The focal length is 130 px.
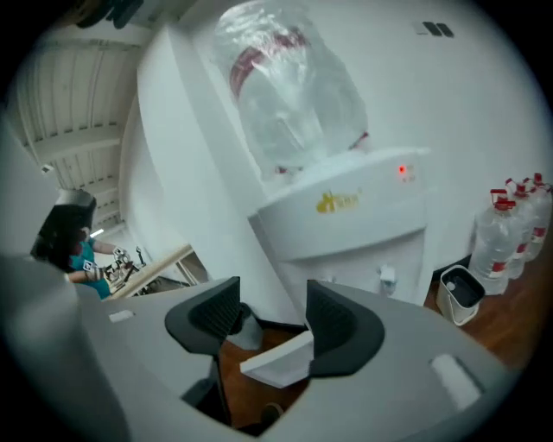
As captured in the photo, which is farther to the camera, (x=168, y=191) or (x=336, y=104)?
(x=168, y=191)

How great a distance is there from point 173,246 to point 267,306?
1.547 metres

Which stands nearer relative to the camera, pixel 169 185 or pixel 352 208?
pixel 352 208

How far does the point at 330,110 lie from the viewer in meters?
0.161

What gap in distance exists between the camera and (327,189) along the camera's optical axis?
0.510 feet

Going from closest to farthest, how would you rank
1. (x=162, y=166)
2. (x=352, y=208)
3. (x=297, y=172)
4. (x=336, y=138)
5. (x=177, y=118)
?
(x=352, y=208), (x=336, y=138), (x=297, y=172), (x=177, y=118), (x=162, y=166)

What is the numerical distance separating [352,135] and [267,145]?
0.166 m

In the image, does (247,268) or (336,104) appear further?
(247,268)

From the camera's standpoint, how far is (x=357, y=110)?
176mm

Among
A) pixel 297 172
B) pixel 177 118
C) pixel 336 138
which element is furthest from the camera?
pixel 177 118

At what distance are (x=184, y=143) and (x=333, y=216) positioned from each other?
67.4 centimetres

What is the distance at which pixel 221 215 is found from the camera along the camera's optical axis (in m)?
0.550

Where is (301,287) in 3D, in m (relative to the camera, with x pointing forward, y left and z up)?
(0.250, -0.054, -0.143)

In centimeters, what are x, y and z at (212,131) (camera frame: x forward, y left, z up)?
(48.2, 28.0, 38.5)

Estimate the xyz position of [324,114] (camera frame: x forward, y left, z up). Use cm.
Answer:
(16.7, -7.6, 16.5)

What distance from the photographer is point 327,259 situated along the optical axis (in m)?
0.197

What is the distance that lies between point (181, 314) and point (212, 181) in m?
0.543

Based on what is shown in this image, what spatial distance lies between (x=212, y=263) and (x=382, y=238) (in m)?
0.833

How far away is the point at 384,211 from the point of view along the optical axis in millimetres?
136

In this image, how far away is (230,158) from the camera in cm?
54.3

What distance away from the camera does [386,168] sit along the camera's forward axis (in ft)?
0.391

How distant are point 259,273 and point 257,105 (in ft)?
2.081

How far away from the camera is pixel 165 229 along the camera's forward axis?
1.391 metres
